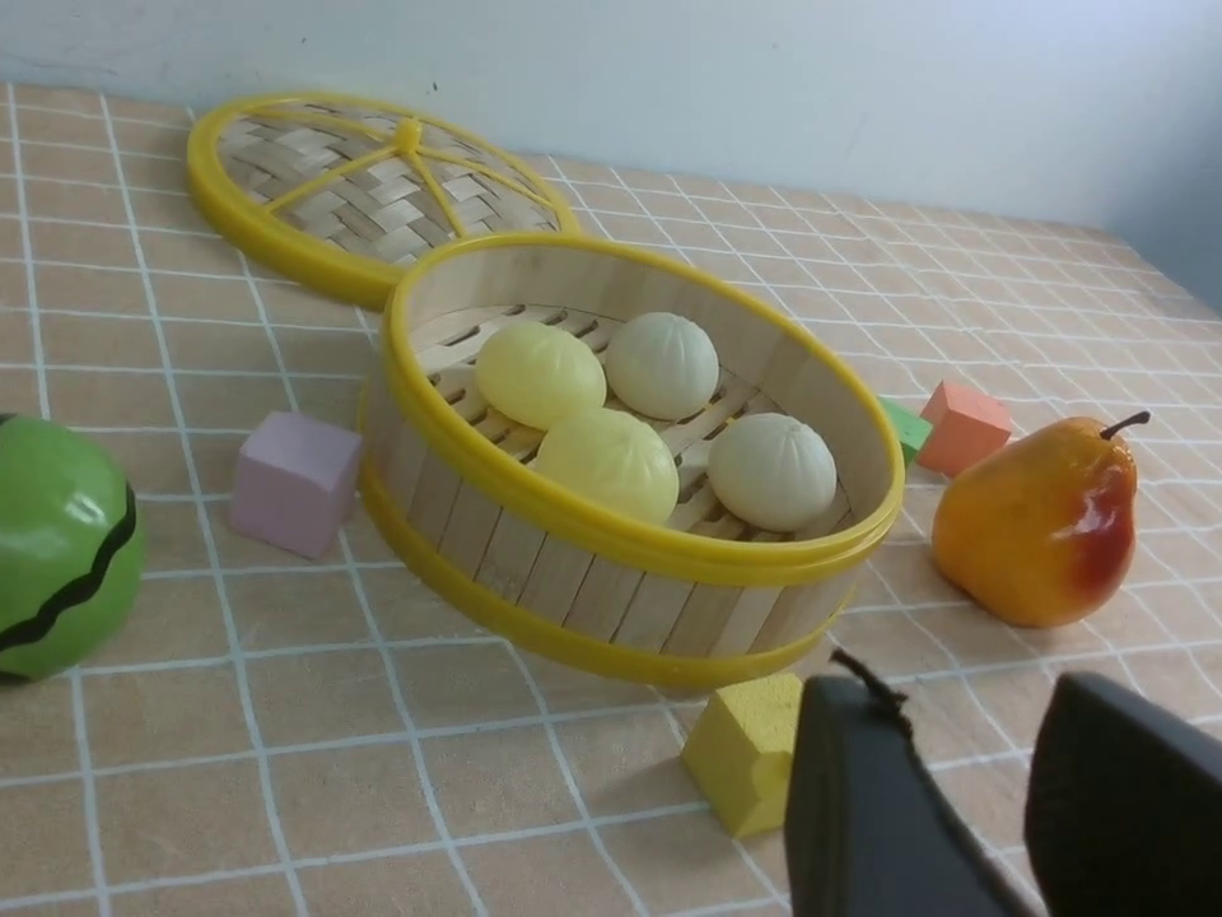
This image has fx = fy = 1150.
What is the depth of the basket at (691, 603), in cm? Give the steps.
True size ≈ 19.6 cm
Opposite edges: (380, 339), (853, 583)
Apparent size = √((853 − 380)² + (583 − 339)²) = 532 px
Distance from the camera = focal length × true size ÷ apparent size = 1150 × 19.6 ÷ 532 = 42.4 cm
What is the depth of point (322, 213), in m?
0.576
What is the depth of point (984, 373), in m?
0.708
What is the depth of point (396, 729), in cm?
36.5
